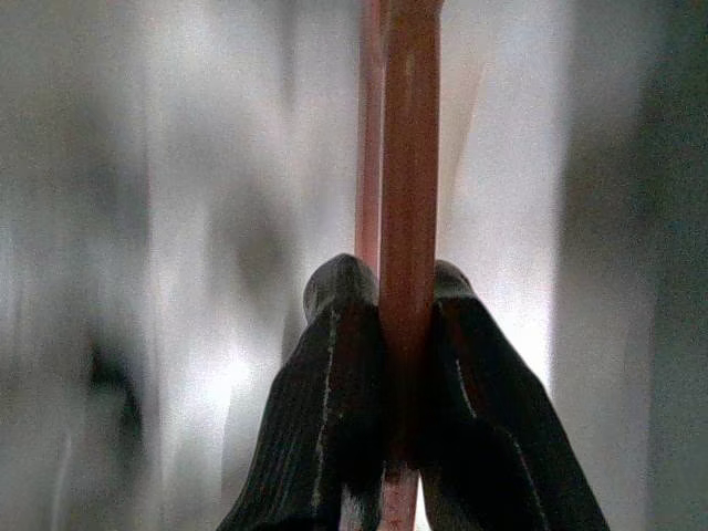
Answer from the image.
Please tell me the depth of pixel (118, 274) as seen from the camera. about 606 mm
Of pixel (311, 116) and pixel (393, 83), which has the smaller depth? pixel (393, 83)
the depth at pixel (147, 111)? about 609 mm
What is the distance between the camera and pixel (162, 198)? about 611 mm
At what distance from the camera does pixel (342, 160) appear? about 618 mm
Range to pixel (304, 135)? about 606 mm
